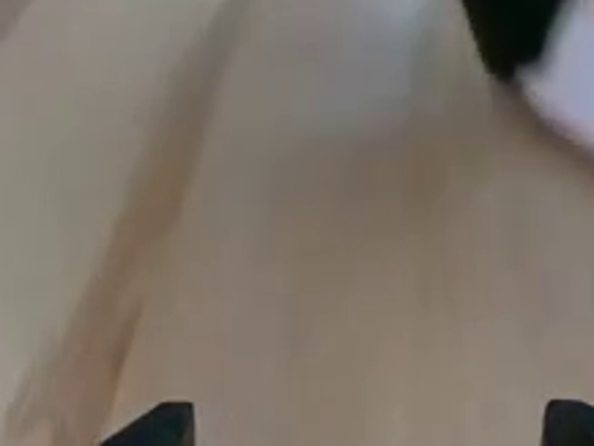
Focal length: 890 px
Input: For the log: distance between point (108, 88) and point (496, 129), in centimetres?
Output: 9 centimetres.
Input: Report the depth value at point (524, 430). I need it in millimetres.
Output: 146 millimetres.
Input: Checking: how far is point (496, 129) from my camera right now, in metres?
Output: 0.21 metres.
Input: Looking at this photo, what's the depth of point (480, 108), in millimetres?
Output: 213 millimetres.
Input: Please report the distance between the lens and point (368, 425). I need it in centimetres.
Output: 14 centimetres.
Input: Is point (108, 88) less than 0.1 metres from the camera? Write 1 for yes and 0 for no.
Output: 0
